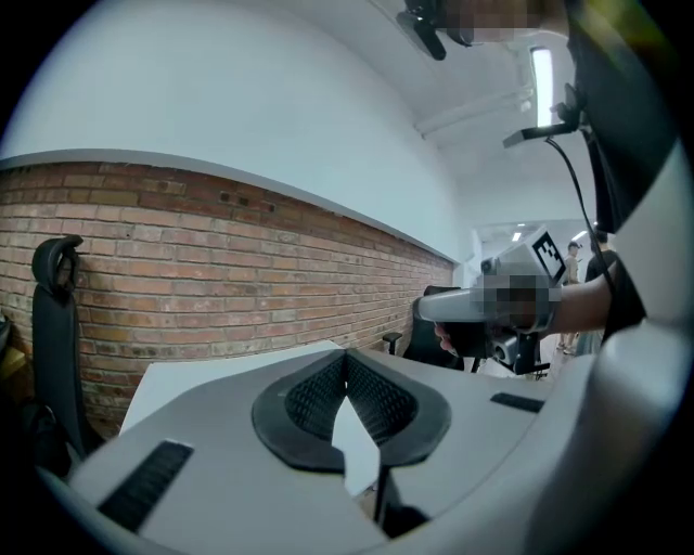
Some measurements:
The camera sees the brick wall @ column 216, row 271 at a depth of 487 mm.
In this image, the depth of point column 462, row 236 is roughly 2518 mm.
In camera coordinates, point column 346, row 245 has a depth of 894 mm.
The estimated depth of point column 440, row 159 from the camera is 1876 mm.
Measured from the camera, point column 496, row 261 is 173 mm away.
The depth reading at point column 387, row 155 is 950 mm.
